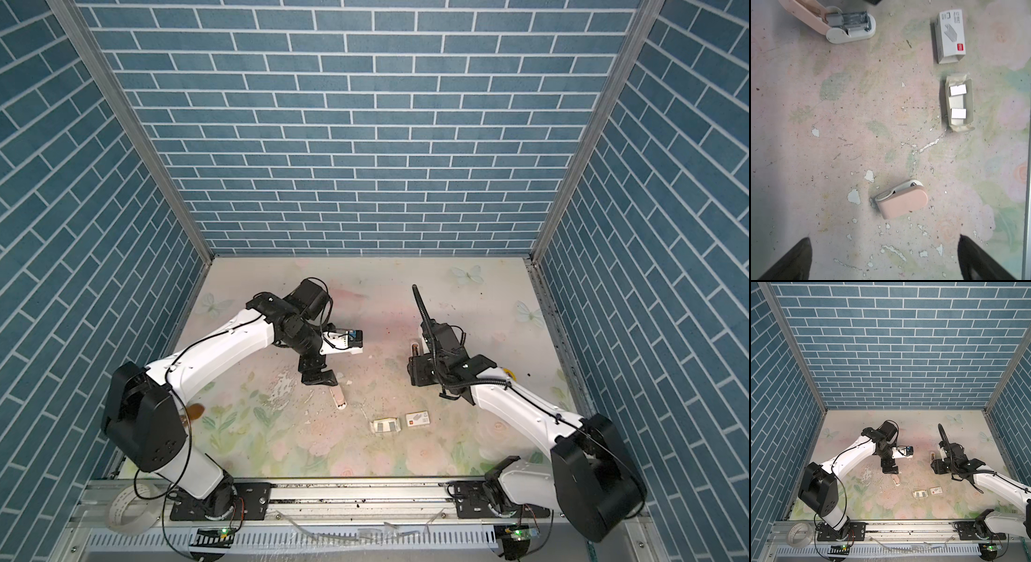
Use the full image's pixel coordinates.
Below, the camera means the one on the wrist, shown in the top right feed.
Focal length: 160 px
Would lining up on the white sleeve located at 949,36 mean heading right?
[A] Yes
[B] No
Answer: A
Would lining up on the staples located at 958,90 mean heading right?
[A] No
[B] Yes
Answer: B
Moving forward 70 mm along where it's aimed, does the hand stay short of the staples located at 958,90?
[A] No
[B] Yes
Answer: B
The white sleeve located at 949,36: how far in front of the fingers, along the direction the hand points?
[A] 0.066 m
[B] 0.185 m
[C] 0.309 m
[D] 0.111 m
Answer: B
